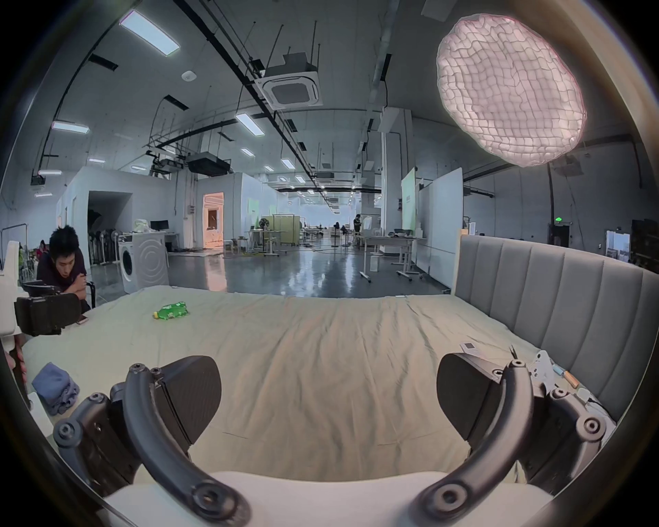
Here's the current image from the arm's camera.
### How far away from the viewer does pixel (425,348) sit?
1.7 ft.

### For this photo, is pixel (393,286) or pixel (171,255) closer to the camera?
Pixel (393,286).

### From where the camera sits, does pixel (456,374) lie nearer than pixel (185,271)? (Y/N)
Y.

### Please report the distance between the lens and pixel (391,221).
18.4 ft.

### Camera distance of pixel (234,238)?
21.4 ft.

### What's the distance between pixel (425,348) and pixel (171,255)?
24.5 ft.

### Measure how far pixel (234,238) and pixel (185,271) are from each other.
10.2 ft.

